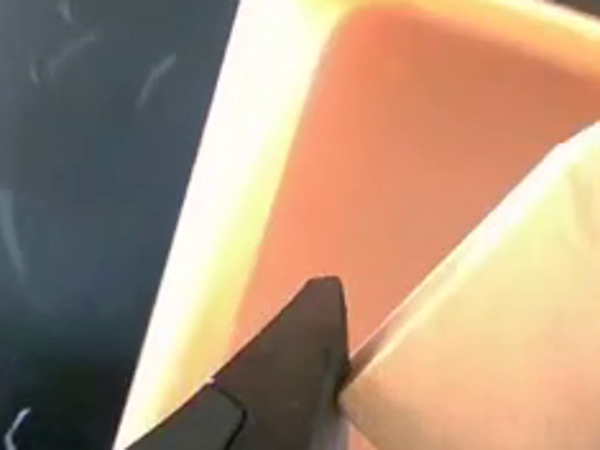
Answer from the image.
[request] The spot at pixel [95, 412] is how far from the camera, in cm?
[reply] 26.0 cm.
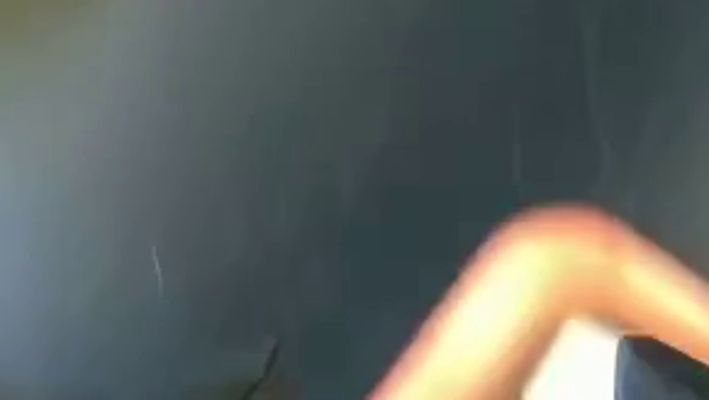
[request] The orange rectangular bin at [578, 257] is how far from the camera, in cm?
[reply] 20.4 cm.
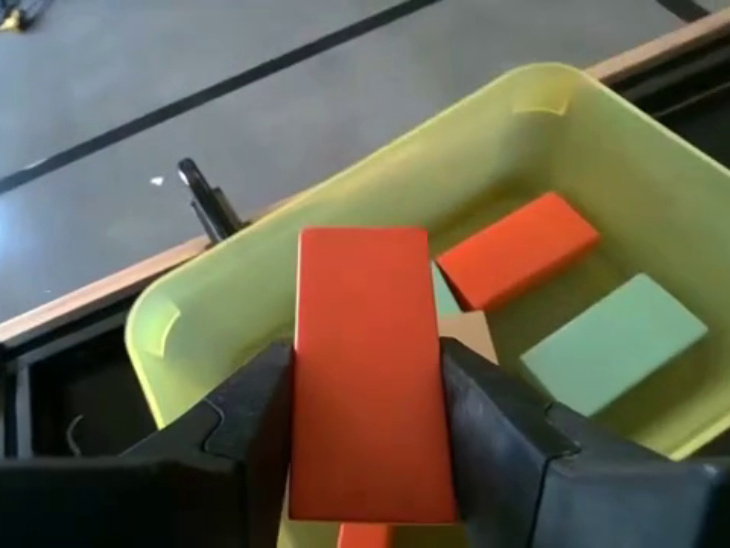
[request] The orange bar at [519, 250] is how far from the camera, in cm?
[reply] 20.3 cm.
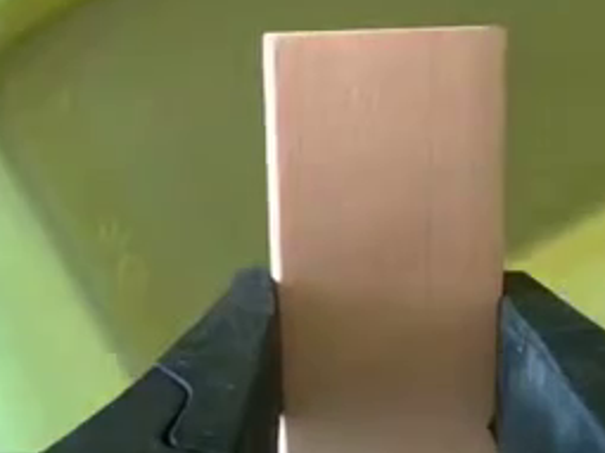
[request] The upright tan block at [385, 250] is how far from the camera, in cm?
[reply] 9.3 cm.
